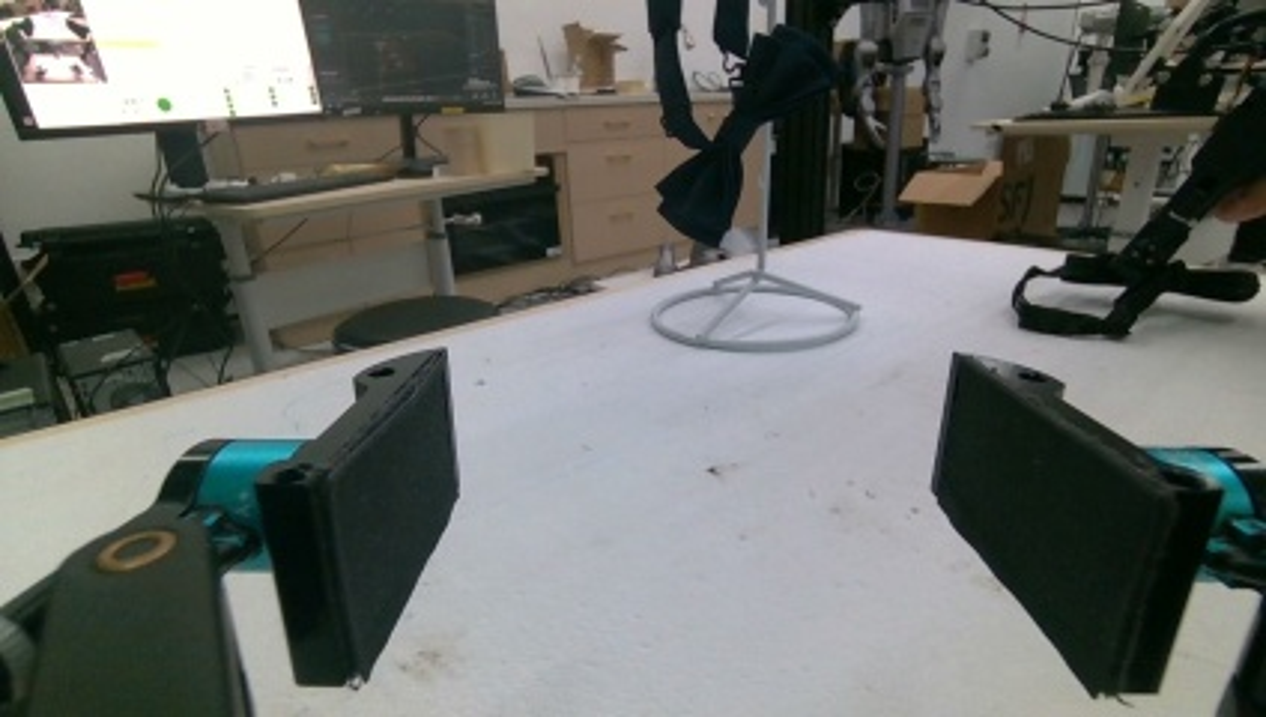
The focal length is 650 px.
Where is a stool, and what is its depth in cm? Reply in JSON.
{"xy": [398, 321], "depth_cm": 121.8}
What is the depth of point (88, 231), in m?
2.13
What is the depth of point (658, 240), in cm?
331.6
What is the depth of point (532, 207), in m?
2.90
